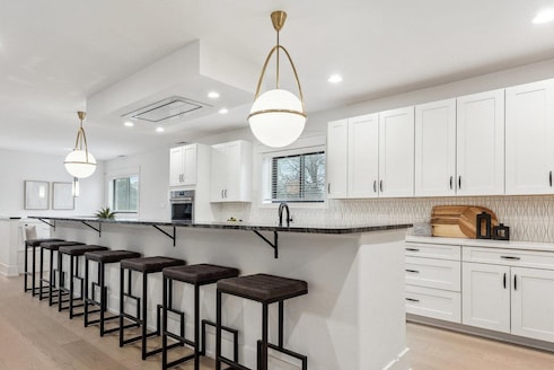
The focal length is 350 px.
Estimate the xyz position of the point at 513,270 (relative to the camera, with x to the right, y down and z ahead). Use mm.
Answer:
(2041, 746, 3138)

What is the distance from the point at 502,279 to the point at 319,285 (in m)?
2.06

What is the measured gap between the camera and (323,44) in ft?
10.2

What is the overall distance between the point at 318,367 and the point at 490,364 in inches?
60.3

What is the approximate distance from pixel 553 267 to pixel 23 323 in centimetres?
482

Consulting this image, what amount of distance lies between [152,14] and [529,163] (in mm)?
3406

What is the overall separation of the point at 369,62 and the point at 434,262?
2.05m

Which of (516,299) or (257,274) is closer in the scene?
(257,274)

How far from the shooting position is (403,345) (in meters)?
2.46

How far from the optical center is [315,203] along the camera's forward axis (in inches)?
201

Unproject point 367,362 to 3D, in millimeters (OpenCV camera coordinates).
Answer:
(514, 1023, 1991)

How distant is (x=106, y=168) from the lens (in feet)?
31.3

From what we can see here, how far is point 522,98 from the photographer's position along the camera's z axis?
3367mm

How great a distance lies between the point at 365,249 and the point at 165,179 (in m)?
6.44

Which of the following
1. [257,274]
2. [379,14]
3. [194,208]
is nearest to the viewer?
[257,274]

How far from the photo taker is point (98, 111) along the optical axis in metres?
4.14

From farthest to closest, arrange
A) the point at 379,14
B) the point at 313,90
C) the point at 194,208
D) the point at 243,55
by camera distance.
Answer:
the point at 194,208 → the point at 313,90 → the point at 243,55 → the point at 379,14

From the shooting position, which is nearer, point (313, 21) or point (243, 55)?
point (313, 21)

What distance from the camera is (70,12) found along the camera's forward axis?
8.22 feet

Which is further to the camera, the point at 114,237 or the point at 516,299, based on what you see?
the point at 114,237

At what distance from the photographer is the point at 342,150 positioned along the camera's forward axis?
14.8 feet

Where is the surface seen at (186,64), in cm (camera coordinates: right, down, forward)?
(-79, -103, 304)

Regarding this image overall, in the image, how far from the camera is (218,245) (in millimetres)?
2637
